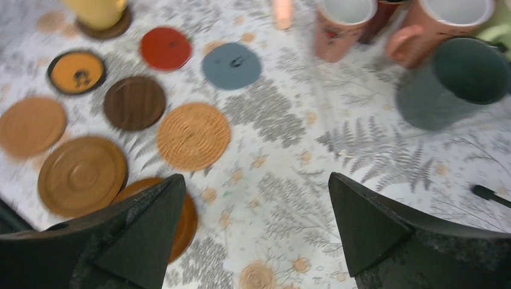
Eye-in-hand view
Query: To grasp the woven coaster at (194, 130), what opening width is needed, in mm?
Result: 97
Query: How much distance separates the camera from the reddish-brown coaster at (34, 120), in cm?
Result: 36.0
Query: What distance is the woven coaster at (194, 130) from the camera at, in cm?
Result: 35.3
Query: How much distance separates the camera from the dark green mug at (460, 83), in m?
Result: 0.339
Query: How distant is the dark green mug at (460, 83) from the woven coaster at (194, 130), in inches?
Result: 14.1
